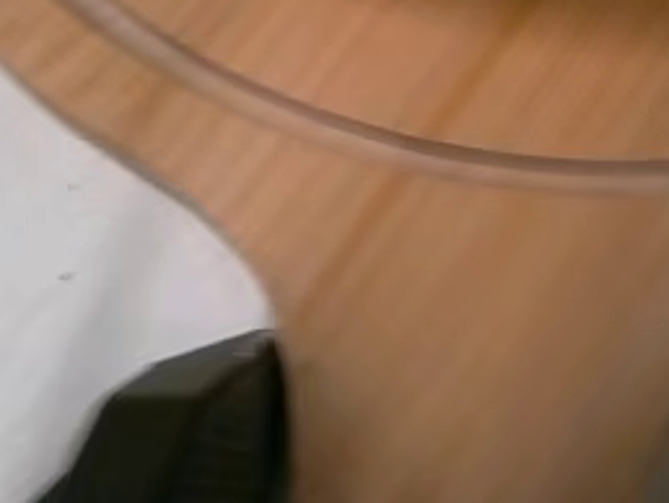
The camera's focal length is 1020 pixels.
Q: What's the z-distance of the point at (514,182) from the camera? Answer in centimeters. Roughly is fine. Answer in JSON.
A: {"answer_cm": 10}
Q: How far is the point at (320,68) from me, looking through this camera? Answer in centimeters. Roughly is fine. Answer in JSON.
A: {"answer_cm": 11}
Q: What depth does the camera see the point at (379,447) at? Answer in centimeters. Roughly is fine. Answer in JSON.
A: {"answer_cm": 9}
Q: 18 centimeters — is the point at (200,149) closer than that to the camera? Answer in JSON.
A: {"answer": true}
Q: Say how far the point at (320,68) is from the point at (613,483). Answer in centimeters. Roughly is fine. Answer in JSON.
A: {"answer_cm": 5}
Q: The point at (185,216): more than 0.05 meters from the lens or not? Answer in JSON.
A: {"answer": true}
